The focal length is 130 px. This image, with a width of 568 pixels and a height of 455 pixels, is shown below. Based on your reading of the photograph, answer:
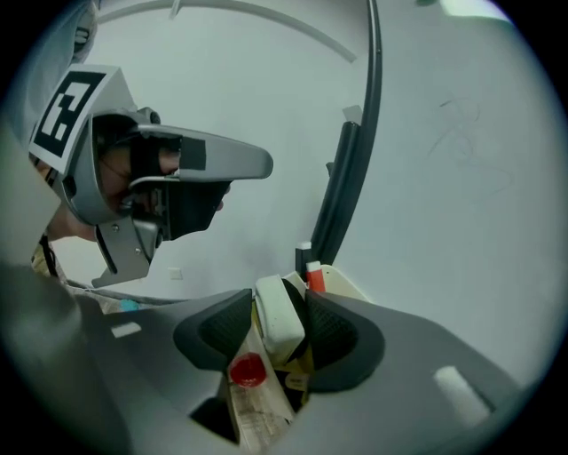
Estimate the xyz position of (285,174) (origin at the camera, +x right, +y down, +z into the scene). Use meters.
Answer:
(0.007, -0.291, 0.723)

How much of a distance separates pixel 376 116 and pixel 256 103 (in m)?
0.695

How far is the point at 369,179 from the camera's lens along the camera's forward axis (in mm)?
115

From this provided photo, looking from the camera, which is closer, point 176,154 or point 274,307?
point 176,154

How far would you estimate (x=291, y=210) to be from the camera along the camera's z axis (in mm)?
818

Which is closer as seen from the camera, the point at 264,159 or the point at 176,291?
the point at 264,159

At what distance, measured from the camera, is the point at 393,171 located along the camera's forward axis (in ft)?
0.309

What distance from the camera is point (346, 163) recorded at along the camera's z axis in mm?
128

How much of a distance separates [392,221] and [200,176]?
15.3cm

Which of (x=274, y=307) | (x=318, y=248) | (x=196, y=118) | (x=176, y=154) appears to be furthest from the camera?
(x=196, y=118)

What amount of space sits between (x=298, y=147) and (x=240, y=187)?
0.394m

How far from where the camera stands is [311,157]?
738 mm

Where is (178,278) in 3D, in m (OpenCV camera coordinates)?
(-0.673, 0.334, 0.696)

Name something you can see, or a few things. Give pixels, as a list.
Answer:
- eraser (282, 324)
- red marker cap (248, 368)

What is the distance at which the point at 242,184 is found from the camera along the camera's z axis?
66.0 cm

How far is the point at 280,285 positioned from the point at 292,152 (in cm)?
74.7

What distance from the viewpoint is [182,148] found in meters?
0.062

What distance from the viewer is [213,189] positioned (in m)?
0.117
